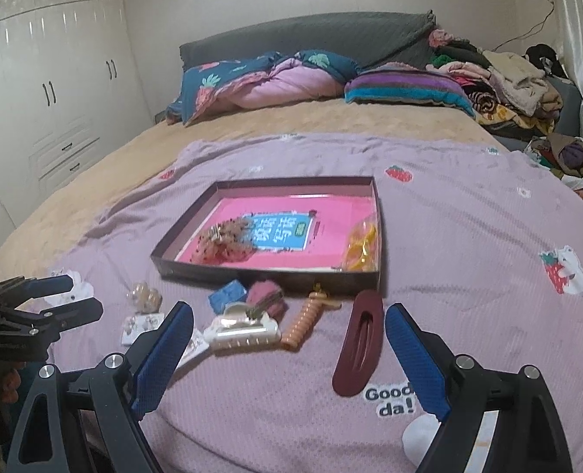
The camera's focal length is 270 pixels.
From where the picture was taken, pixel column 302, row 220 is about 16.4 in away.
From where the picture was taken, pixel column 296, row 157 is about 24.5 in away.
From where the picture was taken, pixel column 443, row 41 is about 51.1 in away.
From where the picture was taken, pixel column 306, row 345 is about 10.0 in away.
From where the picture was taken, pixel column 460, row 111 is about 36.9 in away.
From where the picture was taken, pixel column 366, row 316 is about 10.0 in away.
